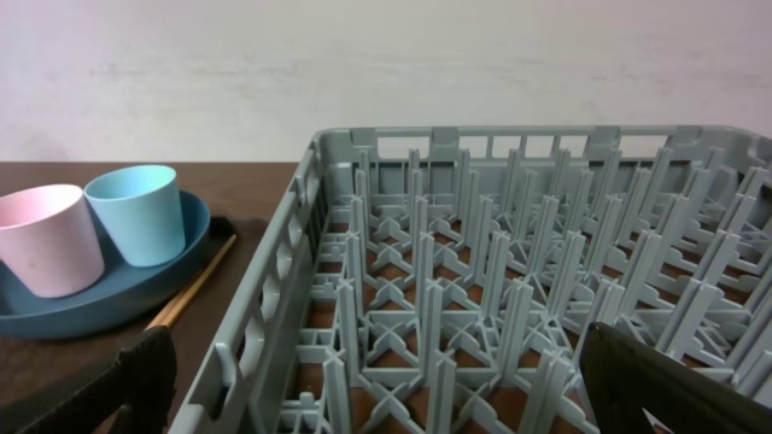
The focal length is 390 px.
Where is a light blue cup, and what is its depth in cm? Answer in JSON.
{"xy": [153, 218], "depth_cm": 35.2}
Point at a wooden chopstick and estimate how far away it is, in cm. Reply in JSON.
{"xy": [177, 306], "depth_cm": 33.4}
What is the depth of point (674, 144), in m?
0.44
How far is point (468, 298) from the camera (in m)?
0.35
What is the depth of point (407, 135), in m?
0.45
